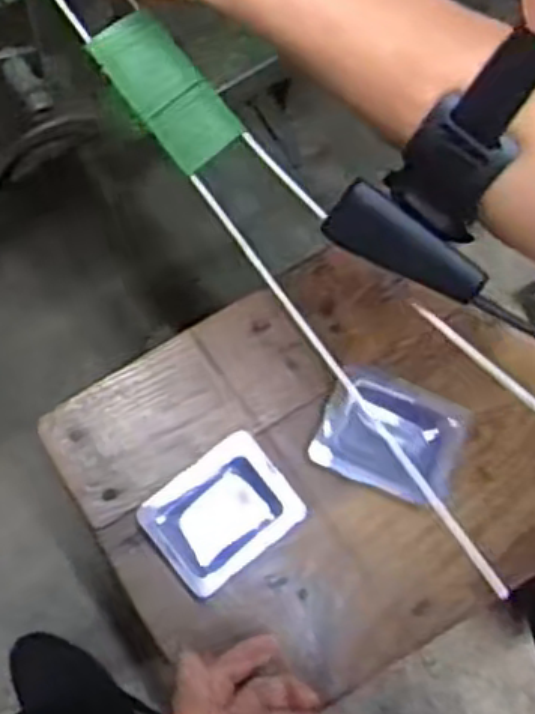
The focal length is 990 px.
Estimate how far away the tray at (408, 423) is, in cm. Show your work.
Edges: (322, 410), (456, 461)
Physical size ≈ 9.0 cm
Apparent size = √((456 - 322)² + (461 - 410)²) = 143 px
Depth = focal length · physical size / apparent size = 990 · 9.0 / 143 = 62.3 cm
